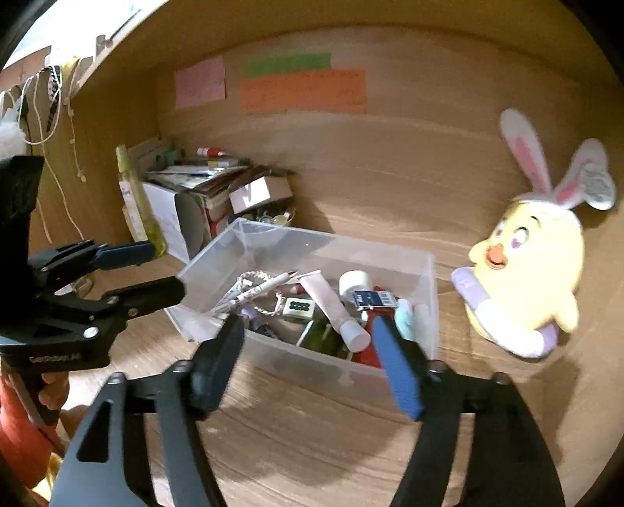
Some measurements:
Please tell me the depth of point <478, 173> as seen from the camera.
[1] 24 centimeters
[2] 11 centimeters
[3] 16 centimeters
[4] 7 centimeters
1
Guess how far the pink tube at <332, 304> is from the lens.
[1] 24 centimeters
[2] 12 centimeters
1
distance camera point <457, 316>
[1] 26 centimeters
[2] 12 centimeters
1
